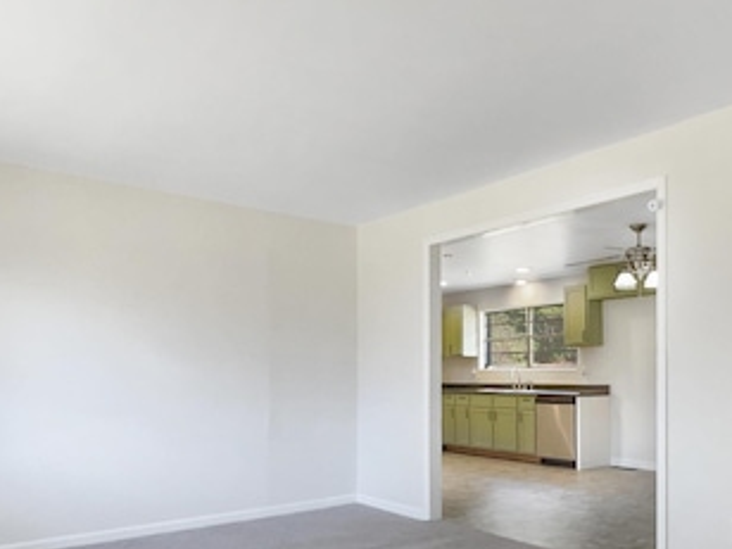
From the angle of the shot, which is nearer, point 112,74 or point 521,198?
point 112,74

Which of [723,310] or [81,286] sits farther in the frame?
[81,286]

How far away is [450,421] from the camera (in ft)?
31.4

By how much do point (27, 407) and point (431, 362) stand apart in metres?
2.79

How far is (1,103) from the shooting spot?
3.62m

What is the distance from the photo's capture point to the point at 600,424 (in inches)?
311

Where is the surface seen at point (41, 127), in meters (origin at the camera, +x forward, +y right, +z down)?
(3.92, -1.75, -0.78)

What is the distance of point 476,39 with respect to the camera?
2712mm

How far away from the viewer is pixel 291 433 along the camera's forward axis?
5.39 metres

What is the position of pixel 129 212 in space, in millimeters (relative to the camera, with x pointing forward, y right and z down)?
(4952, -1651, -404)

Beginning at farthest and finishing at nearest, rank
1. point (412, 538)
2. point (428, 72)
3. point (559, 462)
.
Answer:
point (559, 462) → point (412, 538) → point (428, 72)

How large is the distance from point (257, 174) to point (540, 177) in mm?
1933

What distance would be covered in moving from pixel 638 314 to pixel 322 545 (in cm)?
551

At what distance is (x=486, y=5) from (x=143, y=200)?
10.8 feet

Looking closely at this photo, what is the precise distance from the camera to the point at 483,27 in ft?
8.60

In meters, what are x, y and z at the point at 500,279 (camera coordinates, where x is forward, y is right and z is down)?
(9.23, 2.02, 0.11)

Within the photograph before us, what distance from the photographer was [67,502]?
4458mm

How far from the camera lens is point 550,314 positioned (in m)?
9.20

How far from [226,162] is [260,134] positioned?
2.01 feet

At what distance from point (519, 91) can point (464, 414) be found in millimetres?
6901

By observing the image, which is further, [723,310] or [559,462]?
[559,462]

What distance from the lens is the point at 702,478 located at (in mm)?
3080

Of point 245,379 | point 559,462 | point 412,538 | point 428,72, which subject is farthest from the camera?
point 559,462
